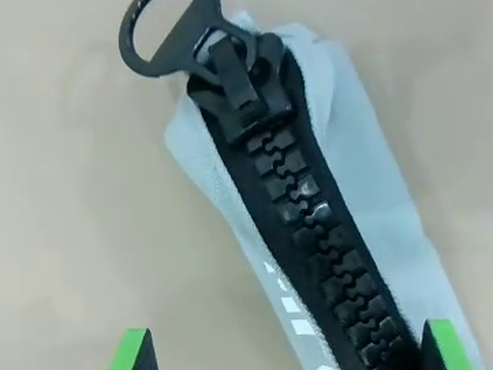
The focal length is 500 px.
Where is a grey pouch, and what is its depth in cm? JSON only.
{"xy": [305, 182], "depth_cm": 13.8}
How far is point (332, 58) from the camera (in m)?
0.214
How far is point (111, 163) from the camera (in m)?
0.229
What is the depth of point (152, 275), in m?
0.236
